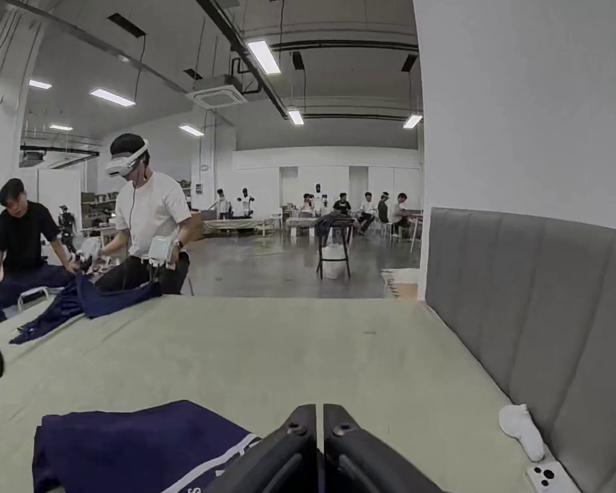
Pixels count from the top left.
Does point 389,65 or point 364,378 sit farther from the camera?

point 389,65

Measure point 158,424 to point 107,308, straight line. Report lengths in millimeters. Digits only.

817

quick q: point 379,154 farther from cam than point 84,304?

Yes.

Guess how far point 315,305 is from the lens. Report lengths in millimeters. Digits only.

1027

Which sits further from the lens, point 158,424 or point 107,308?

point 107,308

